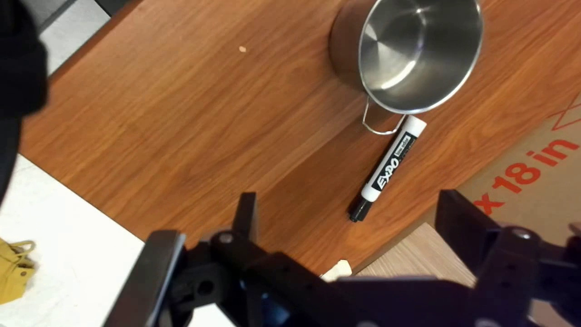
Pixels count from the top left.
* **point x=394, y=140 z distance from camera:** 33 centimeters.
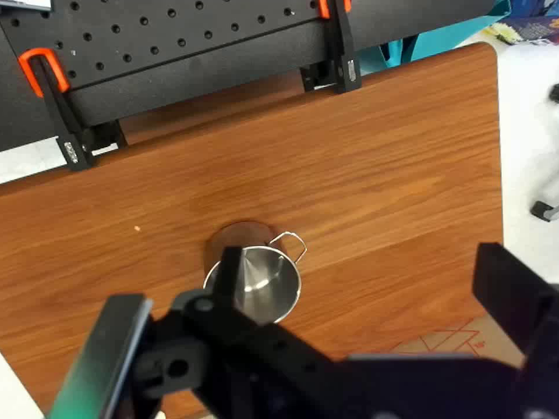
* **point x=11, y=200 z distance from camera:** 41 centimeters.
